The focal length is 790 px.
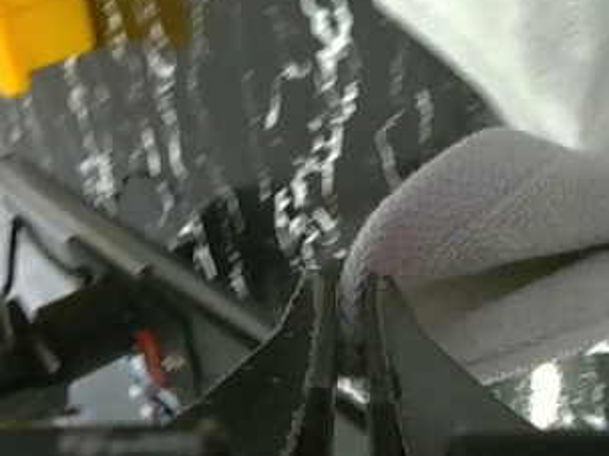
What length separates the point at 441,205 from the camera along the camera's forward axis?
157mm

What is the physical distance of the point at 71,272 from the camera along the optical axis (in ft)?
2.270

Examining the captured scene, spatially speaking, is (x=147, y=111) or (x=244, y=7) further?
(x=147, y=111)

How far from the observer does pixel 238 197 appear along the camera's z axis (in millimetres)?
426

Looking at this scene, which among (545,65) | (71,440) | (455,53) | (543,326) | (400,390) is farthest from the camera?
(455,53)

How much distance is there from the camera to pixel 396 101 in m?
0.293

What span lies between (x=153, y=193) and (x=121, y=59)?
0.089 meters

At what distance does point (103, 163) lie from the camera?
0.571 meters

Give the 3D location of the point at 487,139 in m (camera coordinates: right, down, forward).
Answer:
(0.039, -0.019, 0.164)

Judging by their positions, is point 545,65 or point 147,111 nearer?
point 545,65

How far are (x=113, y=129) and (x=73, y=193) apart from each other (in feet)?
0.469

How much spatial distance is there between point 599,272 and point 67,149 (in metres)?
0.529

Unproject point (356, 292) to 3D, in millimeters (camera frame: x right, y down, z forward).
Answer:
(10, 12, 148)

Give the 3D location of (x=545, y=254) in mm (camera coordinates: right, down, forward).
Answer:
(51, 5, 163)

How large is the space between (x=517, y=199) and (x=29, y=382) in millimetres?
467

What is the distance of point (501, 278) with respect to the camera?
0.536 feet

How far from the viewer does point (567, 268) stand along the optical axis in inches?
6.51

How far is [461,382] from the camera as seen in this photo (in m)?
0.091

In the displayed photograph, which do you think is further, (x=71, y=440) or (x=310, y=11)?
(x=310, y=11)

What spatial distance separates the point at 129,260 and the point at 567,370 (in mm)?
389

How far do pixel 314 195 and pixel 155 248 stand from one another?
21.7 cm

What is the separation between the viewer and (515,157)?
162mm

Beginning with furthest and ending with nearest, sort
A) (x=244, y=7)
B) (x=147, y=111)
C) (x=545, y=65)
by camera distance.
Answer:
(x=147, y=111)
(x=244, y=7)
(x=545, y=65)
